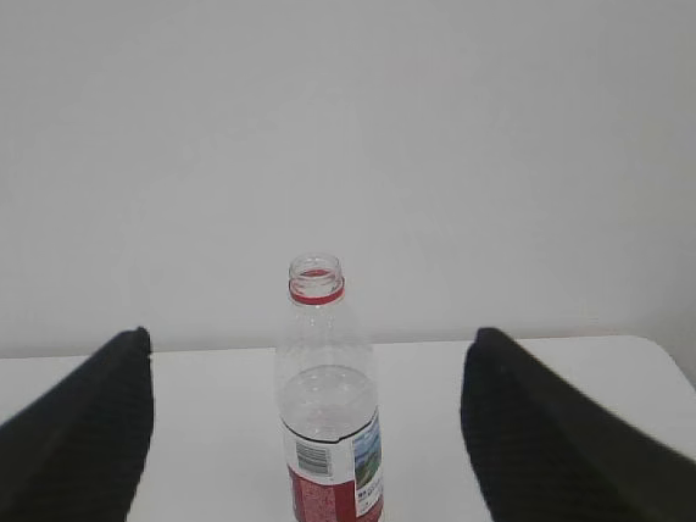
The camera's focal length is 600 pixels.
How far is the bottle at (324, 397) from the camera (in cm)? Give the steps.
Actual span ≈ 6.1 cm
Edge pixels: (276, 401), (377, 394)
Span in pixels = √((377 − 276)² + (401 − 394)²) = 101 px
Depth = focal length × actual span ÷ span in pixels = 600 × 6.1 ÷ 101 = 36.2 cm
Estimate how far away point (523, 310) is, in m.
0.600
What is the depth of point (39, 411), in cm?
8.5
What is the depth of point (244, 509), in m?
0.452
